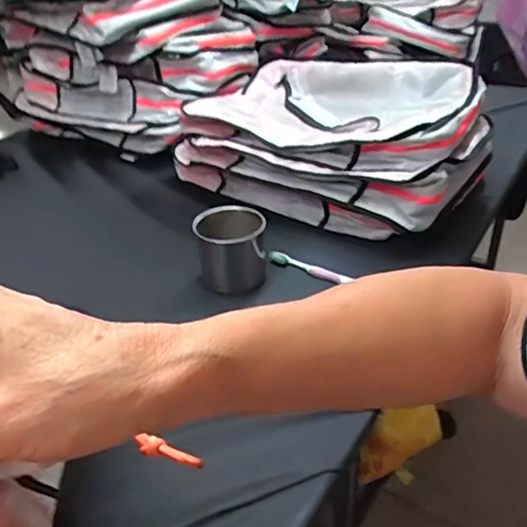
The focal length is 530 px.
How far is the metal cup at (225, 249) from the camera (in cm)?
77.4
